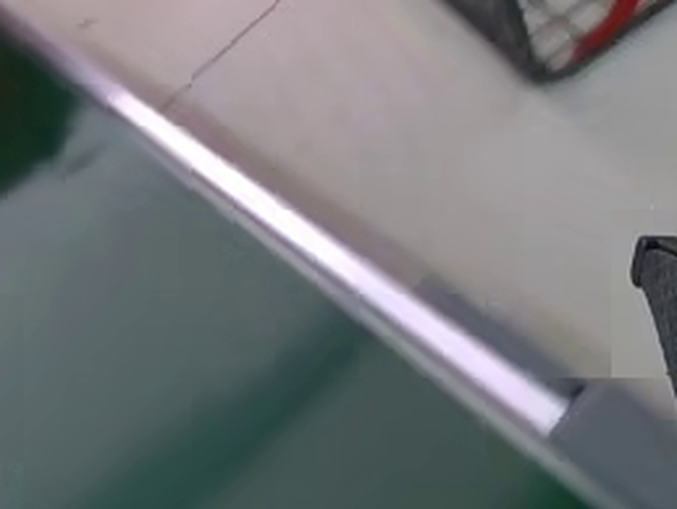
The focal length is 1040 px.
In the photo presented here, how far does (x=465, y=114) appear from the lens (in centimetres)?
30.5

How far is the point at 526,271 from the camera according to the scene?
0.27 metres

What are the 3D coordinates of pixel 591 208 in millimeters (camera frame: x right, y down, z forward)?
(62, -12, 270)

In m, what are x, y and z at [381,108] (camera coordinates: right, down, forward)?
(0.013, -0.045, 0.322)

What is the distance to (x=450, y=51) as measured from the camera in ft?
1.05

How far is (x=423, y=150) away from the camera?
30.4 cm

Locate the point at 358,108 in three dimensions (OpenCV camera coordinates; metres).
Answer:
(0.006, -0.046, 0.326)

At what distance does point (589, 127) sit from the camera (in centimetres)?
28.4

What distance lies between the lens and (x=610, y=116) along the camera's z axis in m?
0.28

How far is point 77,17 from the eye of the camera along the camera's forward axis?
43.6cm

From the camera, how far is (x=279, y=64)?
1.173 feet

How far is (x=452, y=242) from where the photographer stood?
0.28 meters
